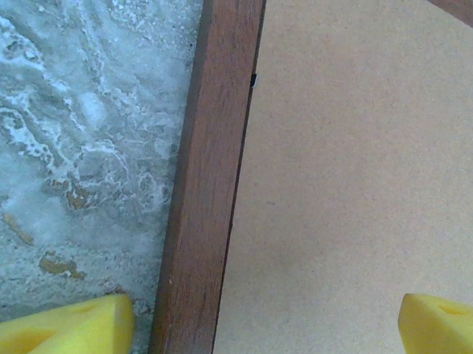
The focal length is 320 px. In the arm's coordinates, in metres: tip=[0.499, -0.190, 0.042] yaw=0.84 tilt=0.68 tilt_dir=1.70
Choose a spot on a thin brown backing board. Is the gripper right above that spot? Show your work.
Thin brown backing board: pixel (376, 197)
Spot straight below the gripper: (242, 296)
Gap right in the picture ≈ 0.061 m
Gap up in the picture ≈ 0.035 m
Picture right, in the arm's axes = (cos(yaw), sin(yaw)) = (cos(0.84), sin(0.84)) = (0.667, 0.745)
Picture up, in the arm's axes = (-sin(yaw), cos(yaw)) = (-0.745, 0.667)
Move = gap right · picture right + gap up · picture up = 0.061 · (0.667, 0.745) + 0.035 · (-0.745, 0.667) = (0.015, 0.069) m
Target = tip + move = (0.499, -0.190) + (0.015, 0.069) = (0.514, -0.121) m
Distance to move = √(0.015² + 0.069²) = 0.071 m
Lined up (within 0.02 m)? 0.071 ≥ 0.02, so no
